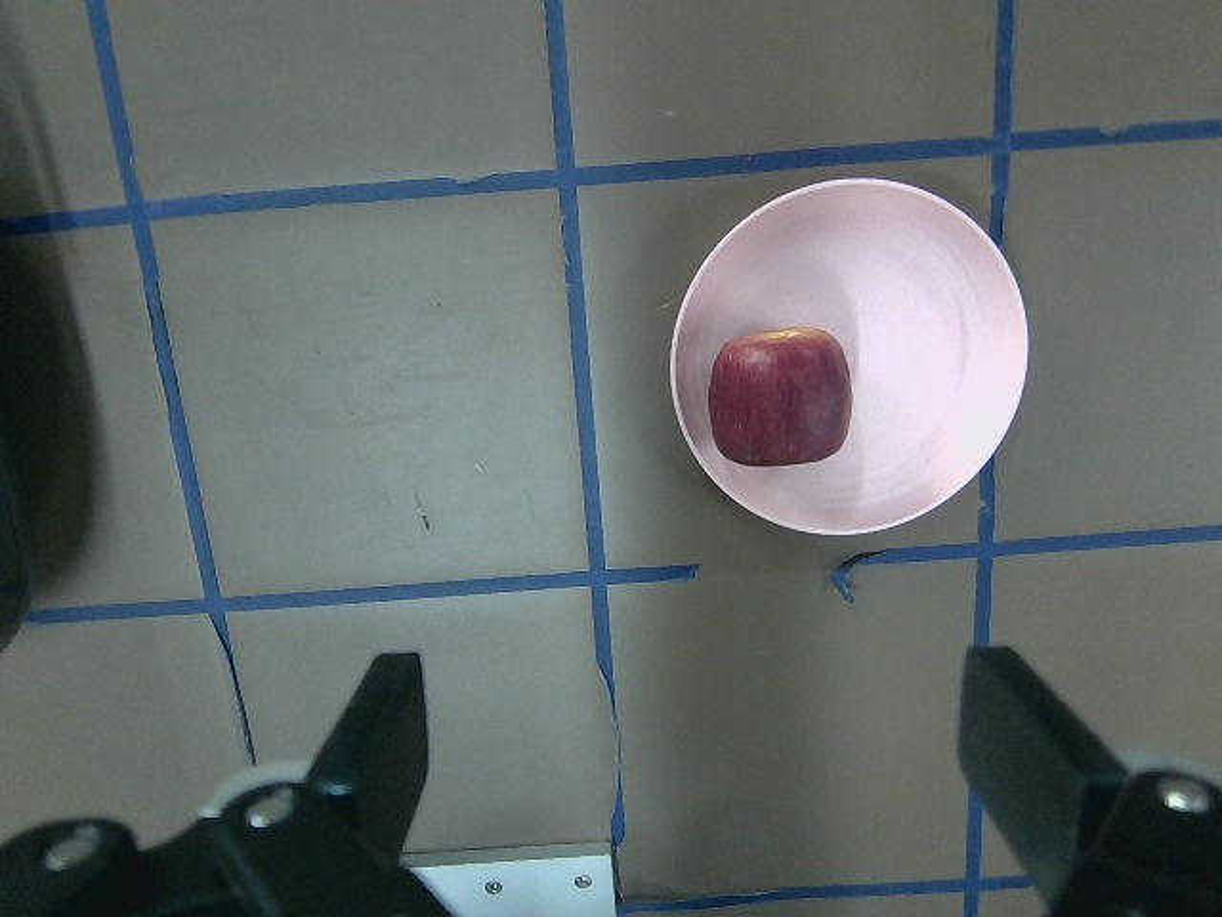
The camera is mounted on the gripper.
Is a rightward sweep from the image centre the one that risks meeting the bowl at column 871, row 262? yes
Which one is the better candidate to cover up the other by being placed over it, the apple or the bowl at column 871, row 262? the bowl
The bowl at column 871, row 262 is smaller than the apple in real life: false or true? false
